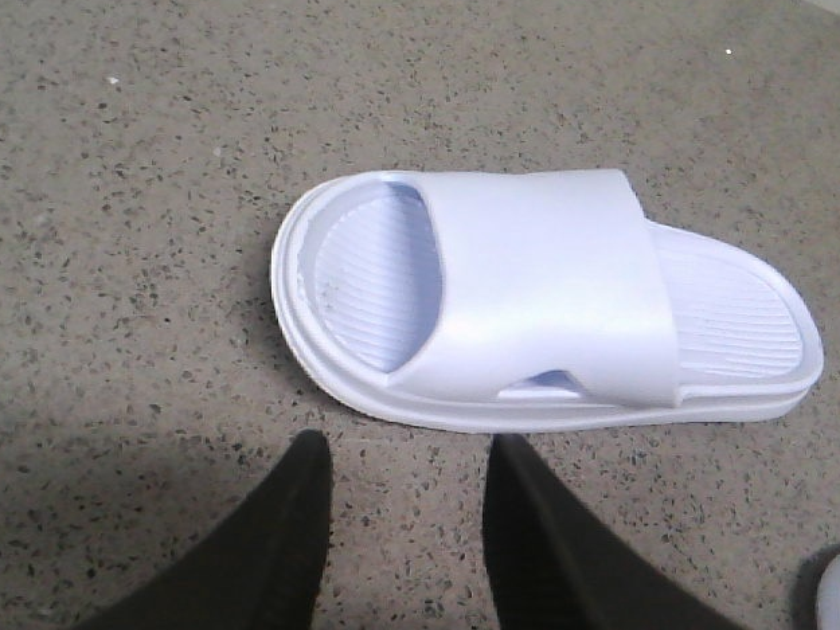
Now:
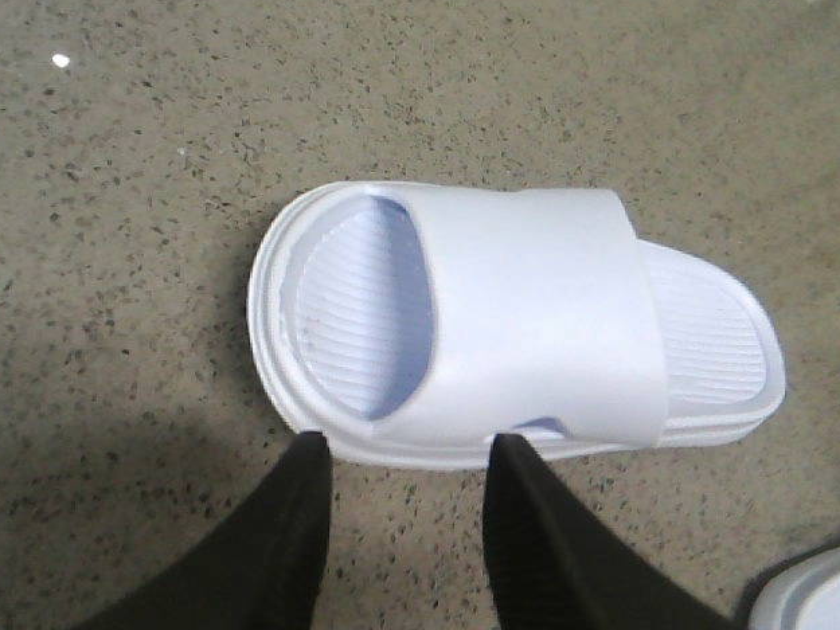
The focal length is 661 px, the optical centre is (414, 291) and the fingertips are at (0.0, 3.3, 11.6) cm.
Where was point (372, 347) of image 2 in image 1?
[390, 315]
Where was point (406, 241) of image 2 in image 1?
[423, 225]
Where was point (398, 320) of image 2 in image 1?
[414, 294]
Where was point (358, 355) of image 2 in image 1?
[376, 321]
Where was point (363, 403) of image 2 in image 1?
[381, 362]
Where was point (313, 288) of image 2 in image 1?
[332, 260]
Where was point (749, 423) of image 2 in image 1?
[786, 396]
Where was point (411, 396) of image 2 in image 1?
[423, 350]
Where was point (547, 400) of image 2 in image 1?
[557, 356]
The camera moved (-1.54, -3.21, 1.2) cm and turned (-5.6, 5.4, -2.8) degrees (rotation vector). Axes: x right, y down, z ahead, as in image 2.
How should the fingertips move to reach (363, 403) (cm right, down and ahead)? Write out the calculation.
Same point in image 1: (381, 362)
Lens distortion: small
Without the rotation = (381, 362) rotated by (5.6, -5.4, 2.8) degrees = (317, 294)
Disparity in y = 294 − 403 = -109 px
Pixels from centre = 294 − 291 = 3 px
Depth = (focal length × move down − pixels from centre × move ahead) / disparity = (661 × (-3.21) − 3 × 1.2) / (-109) = (-2121.81 − 3.6) / (-109) = -2125.41 / (-109) = 19.5 cm
Right of the camera = (x − centre x) × depth / focal length = (363 − 414) × 19.5 / 661 = -1.5 cm
Down from the camera = (y − centre y) × depth / focal length = (403 − 291) × 19.5 / 661 = 3.3 cm
From the fingertips = (right, down, depth) − fingertips = (-1.5, 3.3, 19.5) − (0.0, 3.3, 11.6) = (-1.5, 0.0, 7.9) cm
Would closing now pinch that exact spot? no
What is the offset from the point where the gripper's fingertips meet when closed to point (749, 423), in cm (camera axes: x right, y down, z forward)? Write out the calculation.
Same point in image 1: (786, 396)
Lens distortion: small
Without the rotation = (786, 396) rotated by (5.6, -5.4, 2.8) degrees = (701, 343)
Disparity in y = 343 − 423 = -80 px
Pixels from centre = 343 − 291 = 52 px
Depth = (focal length × move down − pixels from centre × move ahead) / disparity = (661 × (-3.21) − 52 × 1.2) / (-80) = (-2121.81 − 62.4) / (-80) = -2184.21 / (-80) = 27.3 cm
Right of the camera ≈ 13.6 cm
Down from the camera ≈ 5.4 cm
From the fingertips = (right, down, depth) − fingertips = (13.6, 5.4, 27.3) − (0.0, 3.3, 11.6) = (13.6, 2.1, 15.7) cm
Would closing now pinch that exact spot? no
